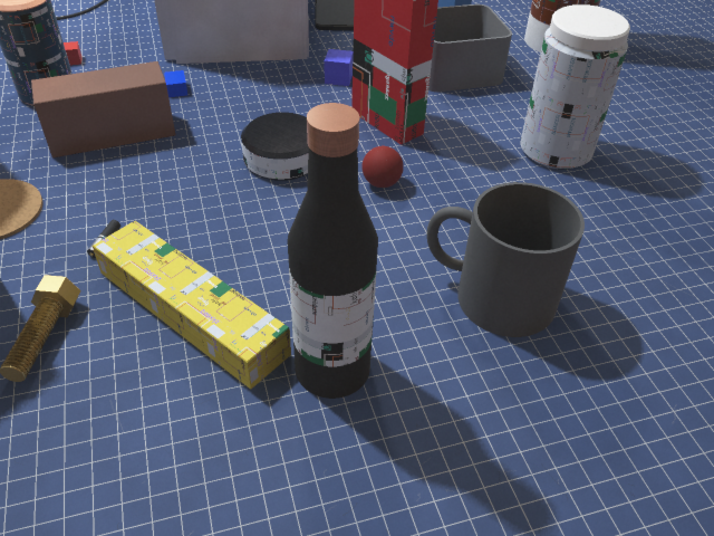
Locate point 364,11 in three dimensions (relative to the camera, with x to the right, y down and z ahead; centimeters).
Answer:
(0.8, -26.9, 72.1)

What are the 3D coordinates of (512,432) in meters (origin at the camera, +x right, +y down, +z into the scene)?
(0.116, 0.123, 0.511)

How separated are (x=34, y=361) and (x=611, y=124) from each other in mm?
669

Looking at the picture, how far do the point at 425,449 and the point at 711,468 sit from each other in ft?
0.675

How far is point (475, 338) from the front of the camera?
575 mm

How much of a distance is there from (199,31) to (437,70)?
1.002ft

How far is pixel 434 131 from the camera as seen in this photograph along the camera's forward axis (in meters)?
0.797

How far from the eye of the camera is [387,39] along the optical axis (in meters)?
0.712

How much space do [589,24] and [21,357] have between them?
584mm

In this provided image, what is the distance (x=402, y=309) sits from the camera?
59.6cm

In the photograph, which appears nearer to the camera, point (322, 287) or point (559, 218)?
point (322, 287)

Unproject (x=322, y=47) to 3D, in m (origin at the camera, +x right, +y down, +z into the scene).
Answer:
(-0.046, -0.301, 0.936)

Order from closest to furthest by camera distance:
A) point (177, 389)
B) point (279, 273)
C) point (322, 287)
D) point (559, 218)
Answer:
point (322, 287) → point (177, 389) → point (559, 218) → point (279, 273)

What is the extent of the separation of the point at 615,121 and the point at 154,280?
0.573 m

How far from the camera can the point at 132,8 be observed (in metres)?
1.007

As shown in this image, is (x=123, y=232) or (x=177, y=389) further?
(x=123, y=232)

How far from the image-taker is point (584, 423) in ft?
1.699

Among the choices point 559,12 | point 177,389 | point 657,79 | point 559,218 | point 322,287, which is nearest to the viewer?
point 322,287

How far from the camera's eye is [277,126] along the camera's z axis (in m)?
0.732

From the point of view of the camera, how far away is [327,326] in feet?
1.539

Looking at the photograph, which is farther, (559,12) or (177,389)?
(559,12)

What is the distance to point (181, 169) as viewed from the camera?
28.81 inches

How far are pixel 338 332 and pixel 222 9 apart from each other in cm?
54.7
